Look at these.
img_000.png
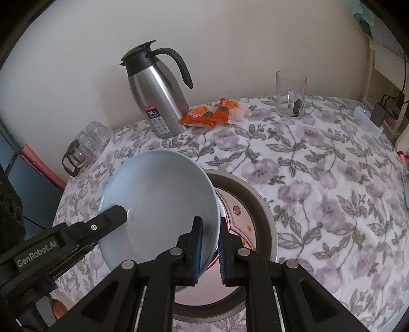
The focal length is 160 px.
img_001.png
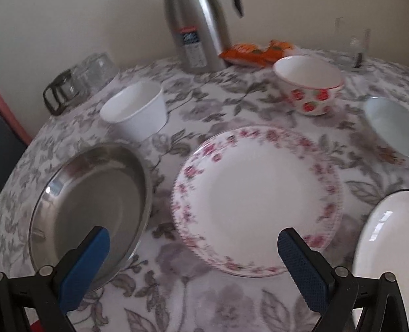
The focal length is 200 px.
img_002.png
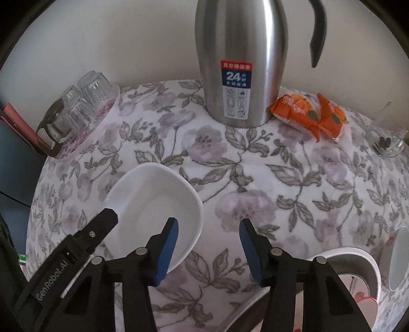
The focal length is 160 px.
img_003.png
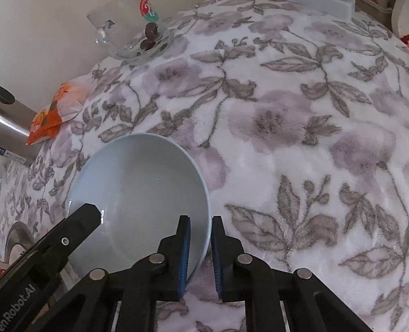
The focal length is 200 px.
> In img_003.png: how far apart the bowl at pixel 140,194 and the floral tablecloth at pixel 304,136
5.3 inches
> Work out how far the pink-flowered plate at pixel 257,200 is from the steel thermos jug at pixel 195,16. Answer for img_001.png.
14.0 inches
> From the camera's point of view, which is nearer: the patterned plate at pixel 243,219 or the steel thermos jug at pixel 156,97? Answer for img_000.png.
the patterned plate
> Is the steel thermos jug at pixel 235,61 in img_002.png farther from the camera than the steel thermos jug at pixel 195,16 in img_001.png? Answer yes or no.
no
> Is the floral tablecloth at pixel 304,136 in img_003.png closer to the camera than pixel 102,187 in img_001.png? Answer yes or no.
yes
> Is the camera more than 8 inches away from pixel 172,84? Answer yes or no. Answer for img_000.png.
yes
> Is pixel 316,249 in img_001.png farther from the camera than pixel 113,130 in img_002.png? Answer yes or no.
no
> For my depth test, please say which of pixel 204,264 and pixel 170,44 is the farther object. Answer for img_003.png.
pixel 170,44
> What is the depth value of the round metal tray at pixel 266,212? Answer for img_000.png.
7.6 inches
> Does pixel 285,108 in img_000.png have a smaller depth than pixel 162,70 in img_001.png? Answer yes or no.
yes
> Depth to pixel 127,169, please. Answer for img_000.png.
5.3 inches
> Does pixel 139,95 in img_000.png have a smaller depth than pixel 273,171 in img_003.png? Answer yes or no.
no
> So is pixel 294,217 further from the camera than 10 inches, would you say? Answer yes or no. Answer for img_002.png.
no
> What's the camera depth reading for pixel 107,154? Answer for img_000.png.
19.8 inches
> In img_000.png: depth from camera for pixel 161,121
15.0 inches
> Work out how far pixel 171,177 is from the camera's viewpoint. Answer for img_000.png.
5.4 inches
